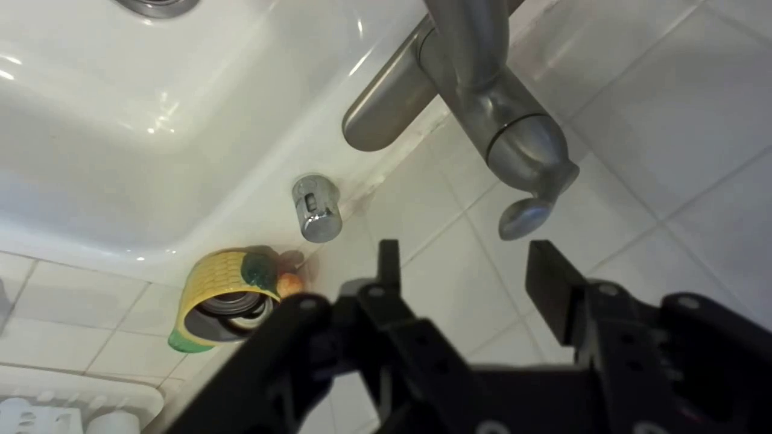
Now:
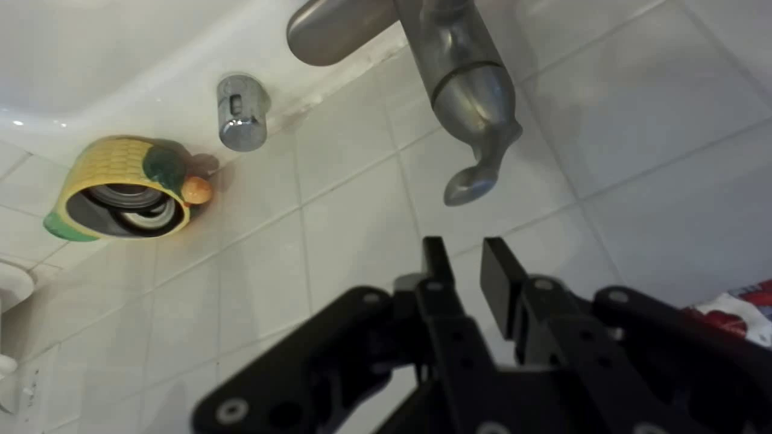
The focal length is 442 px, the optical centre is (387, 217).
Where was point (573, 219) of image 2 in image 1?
[659, 240]
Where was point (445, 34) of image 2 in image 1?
[484, 100]
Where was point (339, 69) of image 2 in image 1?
[394, 148]
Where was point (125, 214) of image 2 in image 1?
[232, 320]
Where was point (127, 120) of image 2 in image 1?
[222, 236]
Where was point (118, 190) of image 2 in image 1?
[223, 299]
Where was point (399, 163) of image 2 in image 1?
[469, 221]
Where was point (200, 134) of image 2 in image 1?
[284, 234]
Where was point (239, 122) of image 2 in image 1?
[316, 217]
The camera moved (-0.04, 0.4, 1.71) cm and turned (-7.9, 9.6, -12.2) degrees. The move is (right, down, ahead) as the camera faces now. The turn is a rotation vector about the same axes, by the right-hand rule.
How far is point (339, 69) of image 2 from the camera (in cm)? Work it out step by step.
Match in image 1: (394, 148)
Lens distortion: small
Corrected for the turn = (394, 148) rotated by (7.9, -9.6, 12.2) degrees = (341, 78)
Disparity in y = 78 - 69 = 9 px, too small to triangulate
Depth by eye ≈ 44.1 cm
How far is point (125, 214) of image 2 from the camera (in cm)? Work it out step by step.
Match in image 1: (232, 320)
Lens distortion: small
Corrected for the turn = (232, 320) rotated by (7.9, -9.6, 12.2) degrees = (133, 218)
Disparity in x = 133 - 125 = 8 px, too small to triangulate
Depth by eye ≈ 49.2 cm
